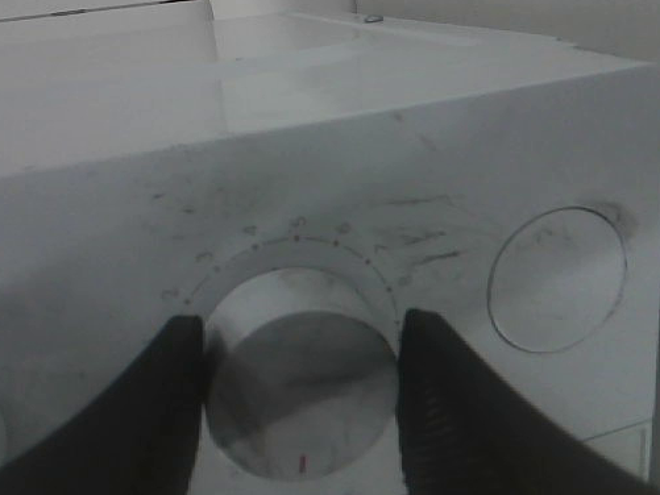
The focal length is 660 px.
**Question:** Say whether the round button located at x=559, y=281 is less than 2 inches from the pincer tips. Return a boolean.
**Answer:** false

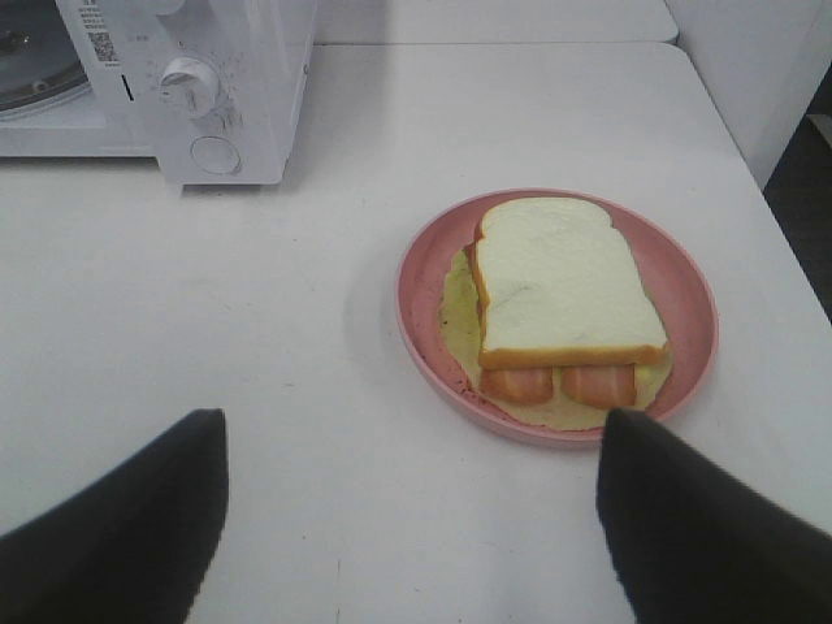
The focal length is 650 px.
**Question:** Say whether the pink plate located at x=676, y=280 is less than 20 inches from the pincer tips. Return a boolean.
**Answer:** true

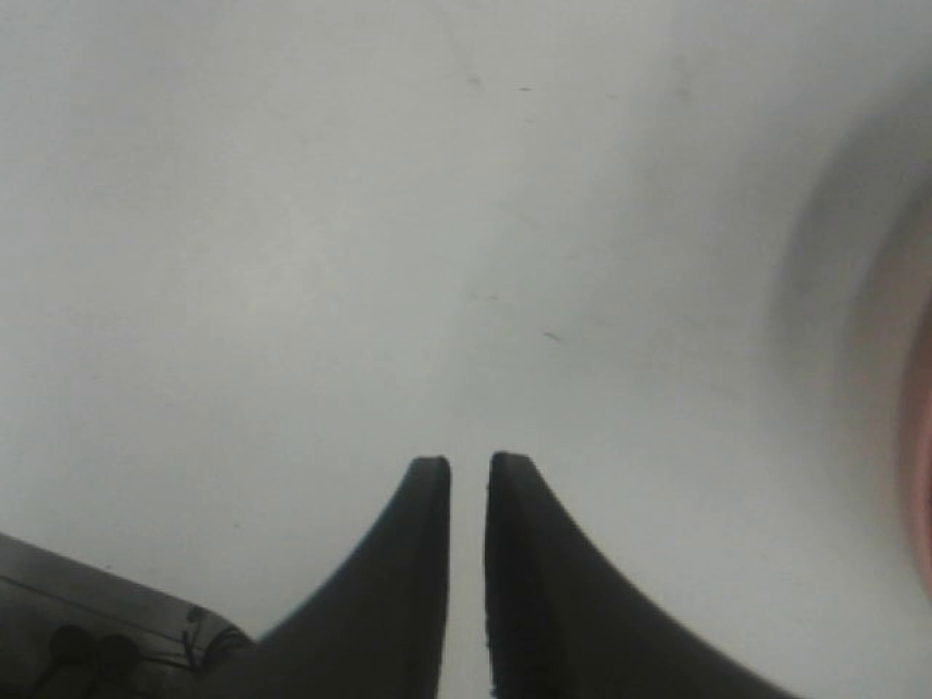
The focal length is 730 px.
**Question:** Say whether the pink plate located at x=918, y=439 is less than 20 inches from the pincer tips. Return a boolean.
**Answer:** true

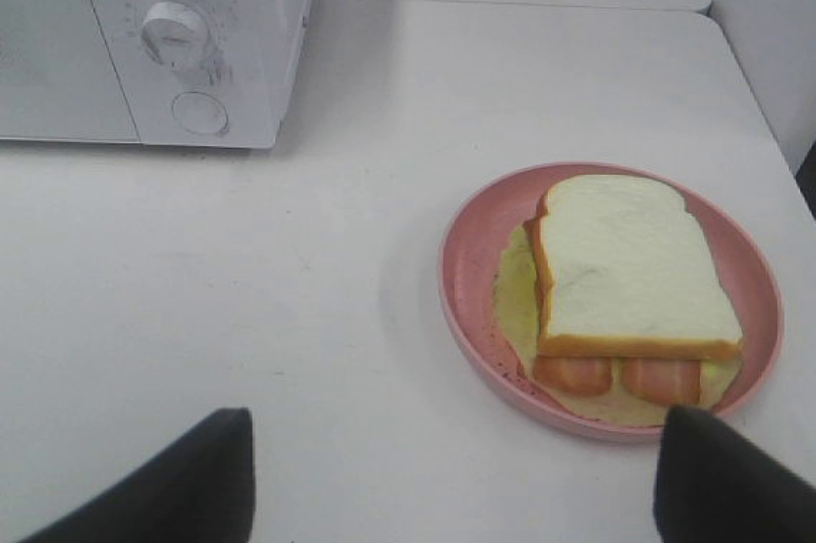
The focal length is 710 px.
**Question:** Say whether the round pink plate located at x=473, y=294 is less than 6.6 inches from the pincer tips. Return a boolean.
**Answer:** false

